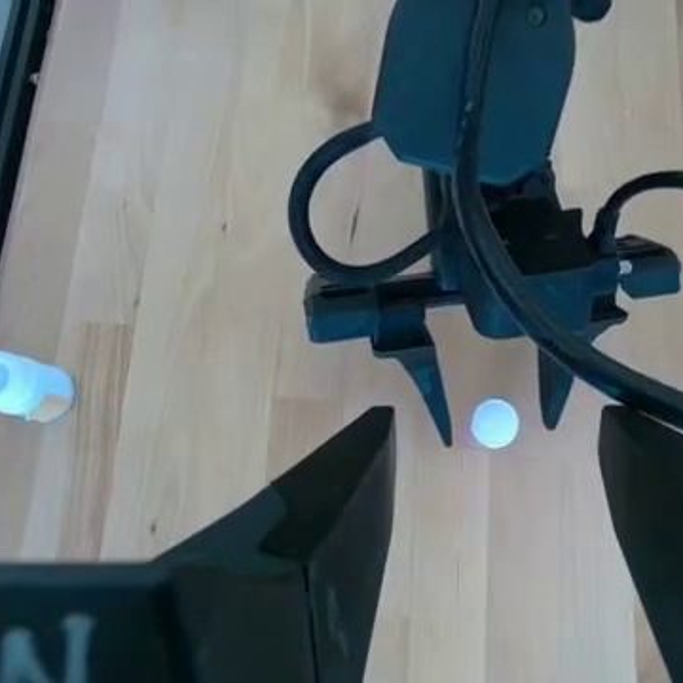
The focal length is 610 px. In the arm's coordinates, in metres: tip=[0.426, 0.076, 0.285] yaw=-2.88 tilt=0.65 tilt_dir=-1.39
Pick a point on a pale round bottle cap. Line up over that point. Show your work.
Pale round bottle cap: at (496, 416)
Going straight down, the gripper lands at: (424, 495)
Error right in the image ≈ 0.037 m
Error up in the image ≈ 0.041 m
Image right, in the arm's axes = (cos(yaw), sin(yaw)) = (cos(-2.88), sin(-2.88)) = (-0.966, -0.259)
Image up, in the arm's axes = (-sin(yaw), cos(yaw)) = (0.259, -0.966)
Move = error right × image right + error up × image up = 0.037 × (-0.966, -0.259) + 0.041 × (0.259, -0.966) = (-0.025, -0.049) m
New position = tip + move = (0.426, 0.076) + (-0.025, -0.049) = (0.401, 0.027) m
Distance to move = √((-0.025)² + (-0.049)²) = 0.055 m
Lined up before moving (within 0.02 m)? 0.055 ≥ 0.02, so no
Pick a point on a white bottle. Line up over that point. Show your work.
White bottle: at (10, 386)
Going straight down, the gripper lands at: (424, 495)
Error right in the image ≈ -0.230 m
Error up in the image ≈ 0.054 m
Image right, in the arm's axes = (cos(yaw), sin(yaw)) = (cos(-2.88), sin(-2.88)) = (-0.966, -0.259)
Image up, in the arm's axes = (-sin(yaw), cos(yaw)) = (0.259, -0.966)
Move = error right × image right + error up × image up = -0.230 × (-0.966, -0.259) + 0.054 × (0.259, -0.966) = (0.236, 0.007) m
New position = tip + move = (0.426, 0.076) + (0.236, 0.007) = (0.662, 0.083) m
Distance to move = √(0.236² + 0.007²) = 0.236 m
Lined up before moving (within 0.02 m)? 0.236 ≥ 0.02, so no
